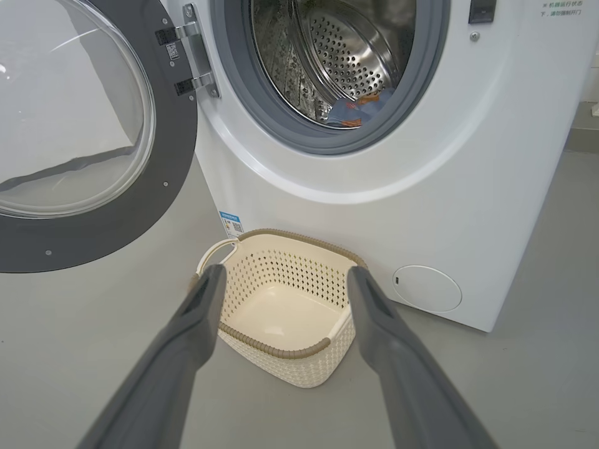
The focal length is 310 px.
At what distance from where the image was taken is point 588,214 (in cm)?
70.3

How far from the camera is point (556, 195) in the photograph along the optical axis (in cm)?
76.6

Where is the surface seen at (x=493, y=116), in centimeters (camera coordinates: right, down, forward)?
(19.6, -10.9, 32.0)

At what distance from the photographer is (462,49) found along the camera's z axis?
314 mm

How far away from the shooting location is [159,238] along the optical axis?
2.905 feet

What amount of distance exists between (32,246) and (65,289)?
1.651 ft

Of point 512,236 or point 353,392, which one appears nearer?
point 512,236

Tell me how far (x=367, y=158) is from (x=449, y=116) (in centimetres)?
11.9

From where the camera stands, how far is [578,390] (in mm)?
422

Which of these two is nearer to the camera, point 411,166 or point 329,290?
point 411,166

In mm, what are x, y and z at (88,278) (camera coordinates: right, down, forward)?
(-583, 151, 800)

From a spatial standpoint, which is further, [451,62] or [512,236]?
[512,236]

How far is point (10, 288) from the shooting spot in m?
0.83

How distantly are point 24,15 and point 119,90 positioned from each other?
0.12 m

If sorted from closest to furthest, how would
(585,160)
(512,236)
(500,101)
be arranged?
(500,101)
(512,236)
(585,160)

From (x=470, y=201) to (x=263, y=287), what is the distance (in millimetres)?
427

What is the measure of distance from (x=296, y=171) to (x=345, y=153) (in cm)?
9.8

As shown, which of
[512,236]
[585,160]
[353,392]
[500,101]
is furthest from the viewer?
[585,160]

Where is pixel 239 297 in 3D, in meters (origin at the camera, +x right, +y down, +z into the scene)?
(-0.124, 0.152, 0.625)

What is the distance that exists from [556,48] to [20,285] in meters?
1.24

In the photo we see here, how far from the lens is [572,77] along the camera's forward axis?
0.27 m

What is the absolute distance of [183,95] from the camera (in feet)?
1.55

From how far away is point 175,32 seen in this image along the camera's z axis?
17.20 inches
